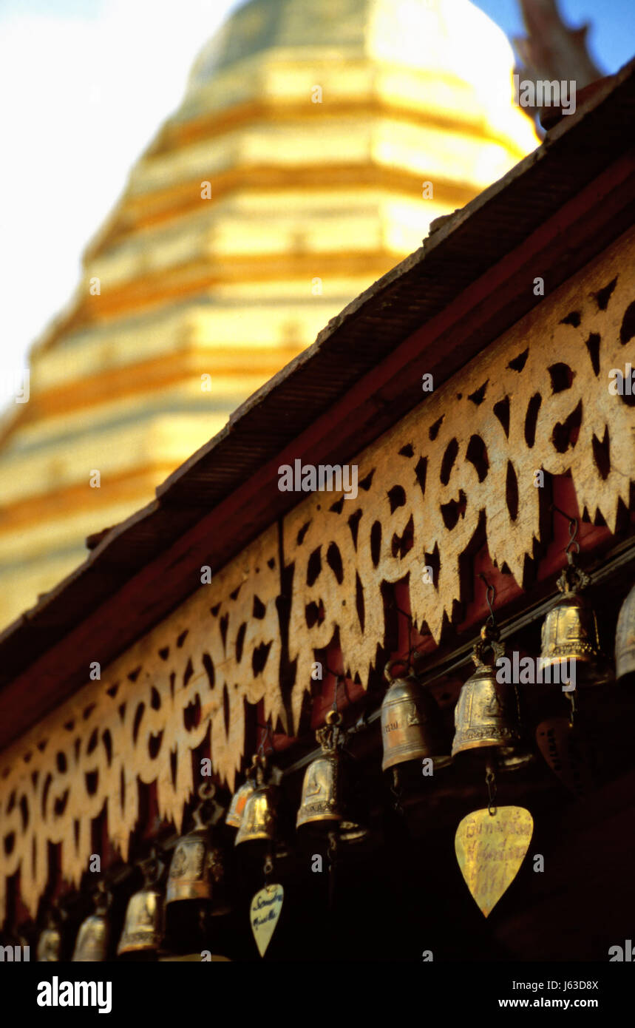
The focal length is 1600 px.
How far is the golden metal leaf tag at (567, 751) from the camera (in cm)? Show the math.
Endpoints: (545, 720), (585, 790)
True size ≈ 19.0 cm
Size in the image = √((585 - 545)² + (790 - 720)²) = 81 px
Distance = focal length · true size / size in the image = 1600 · 19.0 / 81 = 375.3 cm
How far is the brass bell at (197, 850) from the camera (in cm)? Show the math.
Endpoints: (210, 780), (190, 901)
True size ≈ 35.9 cm
Size in the image = √((210 - 190)² + (901 - 780)²) = 123 px
Distance = focal length · true size / size in the image = 1600 · 35.9 / 123 = 467.0 cm
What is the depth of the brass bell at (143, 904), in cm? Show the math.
Endpoints: (154, 852), (130, 955)
True size ≈ 33.1 cm
Size in the image = √((154 - 130)² + (955 - 852)²) = 106 px
Distance = focal length · true size / size in the image = 1600 · 33.1 / 106 = 499.6 cm
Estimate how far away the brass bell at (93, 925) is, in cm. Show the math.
Endpoints: (103, 881), (85, 962)
True size ≈ 27.3 cm
Size in the image = √((103 - 85)² + (962 - 881)²) = 83 px
Distance = focal length · true size / size in the image = 1600 · 27.3 / 83 = 526.3 cm
